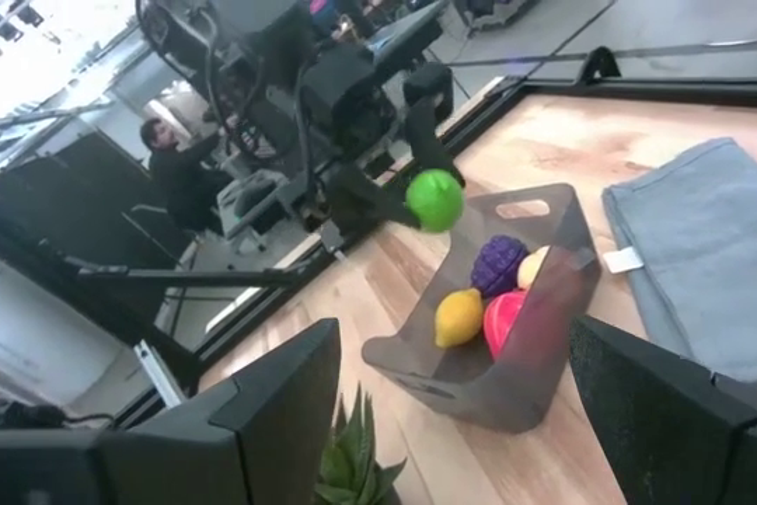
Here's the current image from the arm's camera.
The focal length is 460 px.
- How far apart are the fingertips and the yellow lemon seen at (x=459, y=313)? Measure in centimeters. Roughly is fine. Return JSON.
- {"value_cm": 30}
